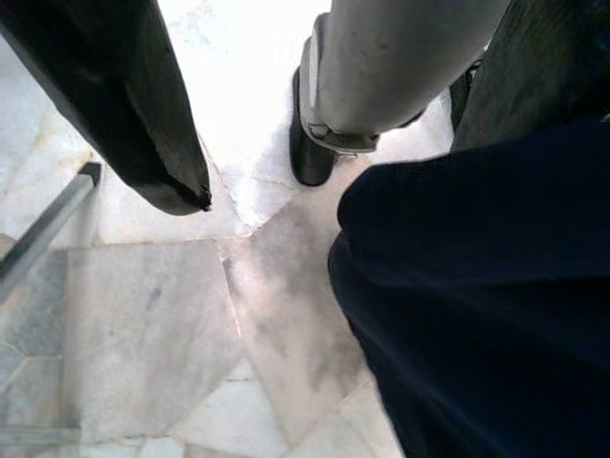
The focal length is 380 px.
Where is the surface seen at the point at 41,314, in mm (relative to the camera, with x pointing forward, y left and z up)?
(592, 416, -121)

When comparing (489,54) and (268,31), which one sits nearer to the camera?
(489,54)

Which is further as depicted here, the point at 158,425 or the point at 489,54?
the point at 158,425

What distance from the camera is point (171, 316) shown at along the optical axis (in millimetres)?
614

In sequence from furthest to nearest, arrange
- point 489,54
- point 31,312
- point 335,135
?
point 31,312 → point 335,135 → point 489,54

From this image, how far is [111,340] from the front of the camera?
1.996 ft

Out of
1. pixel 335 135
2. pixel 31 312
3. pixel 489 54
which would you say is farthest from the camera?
pixel 31 312

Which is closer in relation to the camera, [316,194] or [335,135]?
[335,135]

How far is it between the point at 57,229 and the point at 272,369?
14.89 inches

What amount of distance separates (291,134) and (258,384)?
410 millimetres

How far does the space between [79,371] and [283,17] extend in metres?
0.653

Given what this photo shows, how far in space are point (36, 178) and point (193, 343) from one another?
35.1 centimetres

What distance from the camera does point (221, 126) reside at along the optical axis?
59.9cm

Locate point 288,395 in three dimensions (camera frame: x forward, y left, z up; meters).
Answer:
(0.634, 0.030, -0.264)

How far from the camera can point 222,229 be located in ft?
1.998

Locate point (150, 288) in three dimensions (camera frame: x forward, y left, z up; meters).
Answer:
(0.608, 0.251, -0.082)

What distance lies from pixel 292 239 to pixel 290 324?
0.142 meters

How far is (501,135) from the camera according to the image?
2.98 inches

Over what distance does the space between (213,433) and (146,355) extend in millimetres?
172

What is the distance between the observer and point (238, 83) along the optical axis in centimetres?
59.7

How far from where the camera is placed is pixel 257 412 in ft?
2.076

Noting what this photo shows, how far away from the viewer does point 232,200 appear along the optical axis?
607mm

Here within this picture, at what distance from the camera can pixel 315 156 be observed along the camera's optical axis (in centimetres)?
55.6
